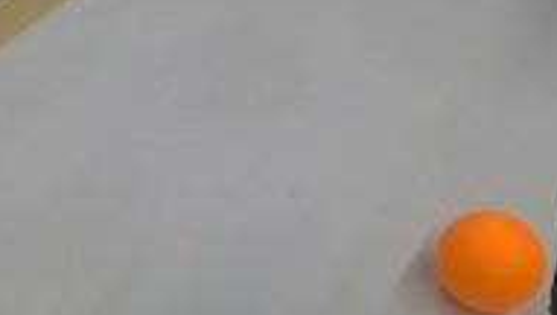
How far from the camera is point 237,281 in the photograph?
0.287 m

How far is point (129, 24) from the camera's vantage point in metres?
0.441

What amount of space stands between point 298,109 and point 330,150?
0.125 feet

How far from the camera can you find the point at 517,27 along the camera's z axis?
0.418m

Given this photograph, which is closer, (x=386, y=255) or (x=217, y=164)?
(x=386, y=255)

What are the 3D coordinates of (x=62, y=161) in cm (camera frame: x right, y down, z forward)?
(-12.2, 0.2, 34.4)

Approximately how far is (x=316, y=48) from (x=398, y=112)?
0.076 m

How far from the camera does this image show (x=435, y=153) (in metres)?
0.342

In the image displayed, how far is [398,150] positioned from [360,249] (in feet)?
0.225

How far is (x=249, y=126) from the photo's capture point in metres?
0.361

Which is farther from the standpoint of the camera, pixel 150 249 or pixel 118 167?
pixel 118 167

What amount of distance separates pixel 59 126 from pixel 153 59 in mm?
80

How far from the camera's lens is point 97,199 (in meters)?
0.324

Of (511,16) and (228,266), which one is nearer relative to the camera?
(228,266)

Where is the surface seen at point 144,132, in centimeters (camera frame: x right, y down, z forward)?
(-7.8, -1.4, 35.9)

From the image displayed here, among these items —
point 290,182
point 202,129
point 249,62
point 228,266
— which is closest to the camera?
point 228,266

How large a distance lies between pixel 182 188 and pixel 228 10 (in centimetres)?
17.0

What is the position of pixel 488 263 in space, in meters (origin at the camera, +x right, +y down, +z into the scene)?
(0.078, 0.040, 0.251)

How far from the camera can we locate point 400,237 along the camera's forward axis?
303 millimetres

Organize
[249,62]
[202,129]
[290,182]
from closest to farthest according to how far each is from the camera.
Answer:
[290,182] < [202,129] < [249,62]

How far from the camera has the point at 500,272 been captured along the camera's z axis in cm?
25.0

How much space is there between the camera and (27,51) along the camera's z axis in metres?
0.422

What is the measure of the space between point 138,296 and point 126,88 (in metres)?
0.154
